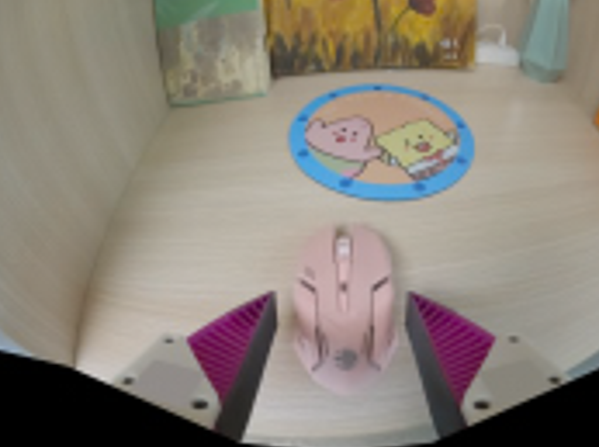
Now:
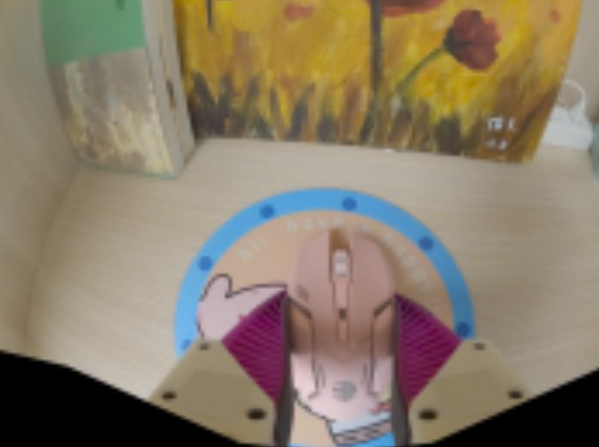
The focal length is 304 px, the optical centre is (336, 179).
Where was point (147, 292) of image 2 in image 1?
[263, 141]
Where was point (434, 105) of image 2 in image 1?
[410, 37]
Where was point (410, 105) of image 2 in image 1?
[398, 39]
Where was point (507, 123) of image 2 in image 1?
[452, 42]
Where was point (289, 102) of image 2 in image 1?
[333, 44]
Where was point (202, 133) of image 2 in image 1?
[277, 72]
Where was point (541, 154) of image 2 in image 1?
[483, 67]
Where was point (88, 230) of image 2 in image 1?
[196, 131]
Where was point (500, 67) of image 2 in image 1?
[439, 12]
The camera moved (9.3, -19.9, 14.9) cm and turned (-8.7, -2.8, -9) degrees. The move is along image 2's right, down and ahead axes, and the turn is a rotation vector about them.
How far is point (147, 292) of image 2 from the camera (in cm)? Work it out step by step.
Same point in image 1: (263, 141)
Lens distortion: too large to triangulate
Depth ≈ 19.3 cm
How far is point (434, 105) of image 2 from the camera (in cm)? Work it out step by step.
Same point in image 1: (410, 37)
Lens distortion: too large to triangulate
Depth ≈ 23.5 cm
